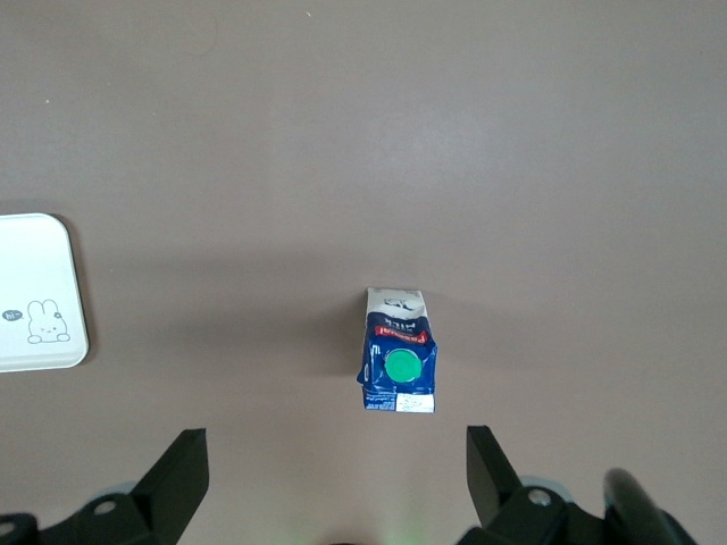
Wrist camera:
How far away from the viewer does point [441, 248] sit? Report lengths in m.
0.614 m
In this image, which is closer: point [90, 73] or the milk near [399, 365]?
the milk near [399, 365]
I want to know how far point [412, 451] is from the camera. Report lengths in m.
0.671 m
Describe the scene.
A small blue and white carton with a green circle on it sits on a plain greyish surface. A white object with rounded corners is partly visible at the left edge. Two black gripper fingers reach in from the bottom of the view.
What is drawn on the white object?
It has a simple line drawing of a bunny-like character.
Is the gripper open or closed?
The gripper is open, with its fingers spread wide apart.
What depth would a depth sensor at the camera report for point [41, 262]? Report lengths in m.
0.605 m
